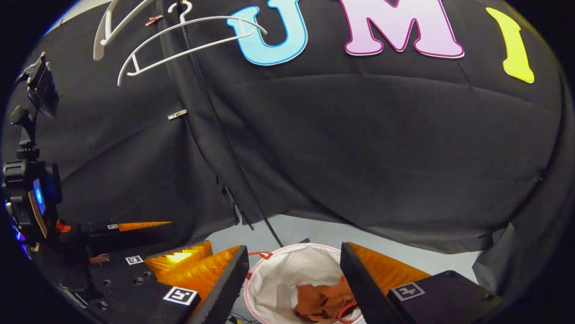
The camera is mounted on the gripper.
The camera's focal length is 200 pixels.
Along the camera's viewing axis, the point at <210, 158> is 102 cm out.
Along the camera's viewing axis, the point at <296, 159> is 79 cm out.
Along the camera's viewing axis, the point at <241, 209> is 118 cm out.
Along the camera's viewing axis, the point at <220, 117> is 86 cm out.
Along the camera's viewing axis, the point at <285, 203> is 109 cm out.
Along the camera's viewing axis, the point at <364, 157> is 62 cm out.
